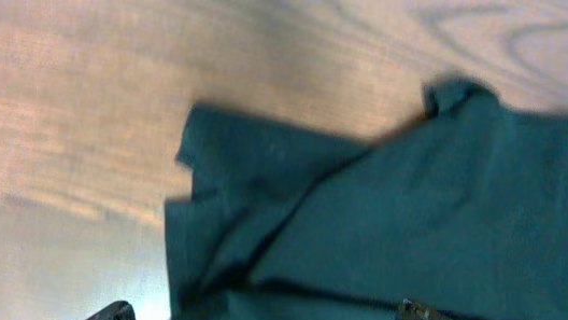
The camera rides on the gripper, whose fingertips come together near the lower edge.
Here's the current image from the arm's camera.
What left-right shift would put the TCP in line with the fabric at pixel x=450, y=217 (cm)?

Right 17.0 cm

How far is the fabric beyond where the jaws currently end, along the gripper axis (cm)?

21.0 cm

